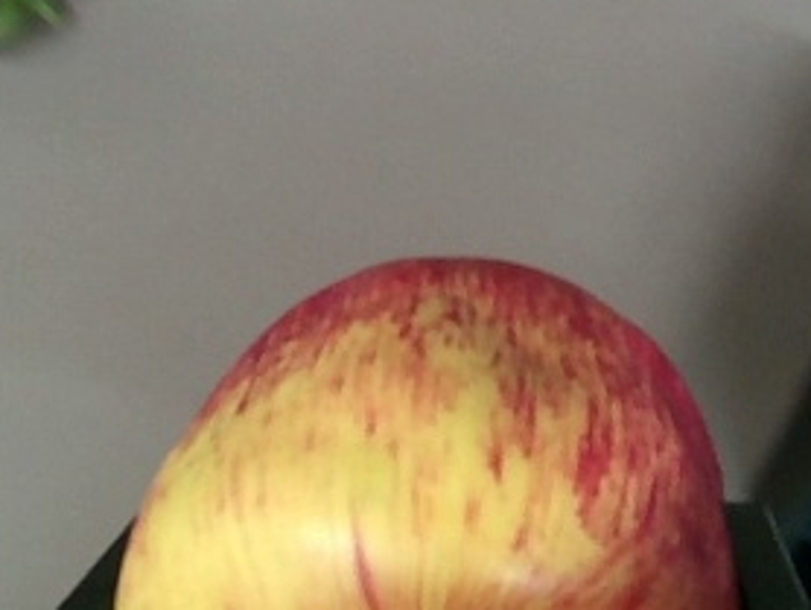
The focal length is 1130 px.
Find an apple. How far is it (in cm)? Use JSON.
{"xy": [430, 588], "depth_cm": 10.5}
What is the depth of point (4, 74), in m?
0.505
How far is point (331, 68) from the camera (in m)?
0.496
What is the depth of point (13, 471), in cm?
55.5
